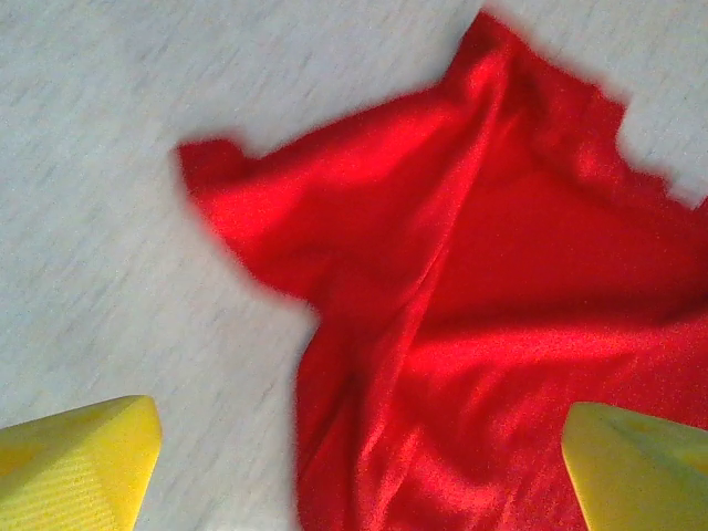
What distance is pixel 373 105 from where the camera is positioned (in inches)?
10.28

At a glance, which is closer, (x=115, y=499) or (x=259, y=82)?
(x=115, y=499)

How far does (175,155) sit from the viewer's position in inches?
9.51

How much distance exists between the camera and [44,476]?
62 millimetres

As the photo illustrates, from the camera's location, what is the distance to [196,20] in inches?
9.64

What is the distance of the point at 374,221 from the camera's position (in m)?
0.253

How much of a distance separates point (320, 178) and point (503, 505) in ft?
0.762

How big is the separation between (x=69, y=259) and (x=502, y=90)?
264 mm

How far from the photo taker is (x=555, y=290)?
274mm

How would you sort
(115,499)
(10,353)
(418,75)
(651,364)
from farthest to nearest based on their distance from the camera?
(651,364), (418,75), (10,353), (115,499)

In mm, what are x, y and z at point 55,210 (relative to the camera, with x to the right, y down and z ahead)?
(-161, -29, 231)

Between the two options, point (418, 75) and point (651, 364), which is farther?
point (651, 364)

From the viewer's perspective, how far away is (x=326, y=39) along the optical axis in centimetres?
25.7

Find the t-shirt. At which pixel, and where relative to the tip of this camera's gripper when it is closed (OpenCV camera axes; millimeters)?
[498, 277], offset (89, -27, 176)

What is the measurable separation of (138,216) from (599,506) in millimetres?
240

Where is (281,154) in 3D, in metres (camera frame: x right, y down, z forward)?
(-0.042, -0.064, 0.249)

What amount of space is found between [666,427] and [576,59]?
283 mm

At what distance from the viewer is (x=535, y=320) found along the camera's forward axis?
10.50 inches
